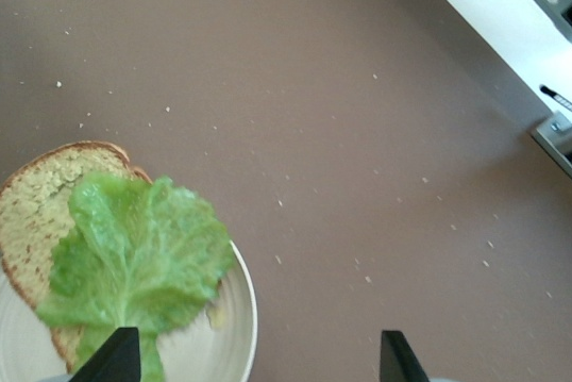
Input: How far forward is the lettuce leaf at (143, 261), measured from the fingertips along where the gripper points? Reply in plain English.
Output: 126 mm or so.
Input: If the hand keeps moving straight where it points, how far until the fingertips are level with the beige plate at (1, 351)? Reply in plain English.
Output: 111 mm or so.
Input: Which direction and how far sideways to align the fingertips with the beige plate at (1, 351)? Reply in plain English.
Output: Roughly 187 mm left.
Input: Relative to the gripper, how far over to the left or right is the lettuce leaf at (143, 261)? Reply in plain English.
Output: Approximately 92 mm left.
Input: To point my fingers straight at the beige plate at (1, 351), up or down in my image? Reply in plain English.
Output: Down in the wrist-cam view.
